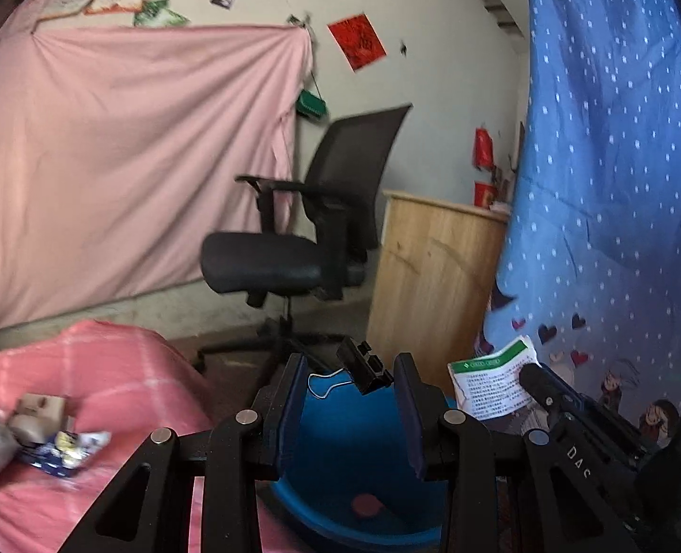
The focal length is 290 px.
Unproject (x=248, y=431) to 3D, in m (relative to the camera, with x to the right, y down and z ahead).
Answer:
(-0.026, 0.043, 0.070)

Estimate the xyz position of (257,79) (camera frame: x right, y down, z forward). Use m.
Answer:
(-0.354, -0.836, 0.987)

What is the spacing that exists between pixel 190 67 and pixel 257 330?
1.207m

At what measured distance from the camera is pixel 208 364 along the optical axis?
3.419ft

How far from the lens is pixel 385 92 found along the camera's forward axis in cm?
149.0

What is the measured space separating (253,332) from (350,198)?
95.7 centimetres

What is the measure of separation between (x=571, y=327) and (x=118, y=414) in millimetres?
531

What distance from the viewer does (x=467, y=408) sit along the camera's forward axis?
0.550 feet

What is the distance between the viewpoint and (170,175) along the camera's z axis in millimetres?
921

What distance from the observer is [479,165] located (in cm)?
234.6

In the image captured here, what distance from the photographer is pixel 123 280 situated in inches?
35.42

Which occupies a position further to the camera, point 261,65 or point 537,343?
point 261,65

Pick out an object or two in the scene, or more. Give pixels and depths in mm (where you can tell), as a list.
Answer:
- pale wall (441, 72): 1747 mm
- blue dotted curtain (621, 158)
- pink sheet (123, 158): 782 mm
- blue bin (346, 527)
- black office chair (275, 262): 725 mm
- black binder clip (364, 371): 120 mm

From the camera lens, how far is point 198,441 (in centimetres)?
6.8

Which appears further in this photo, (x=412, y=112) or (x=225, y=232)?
(x=412, y=112)

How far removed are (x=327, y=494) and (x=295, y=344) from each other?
57.9 cm

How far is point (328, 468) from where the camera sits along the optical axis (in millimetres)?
399

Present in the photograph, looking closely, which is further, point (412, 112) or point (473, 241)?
point (412, 112)
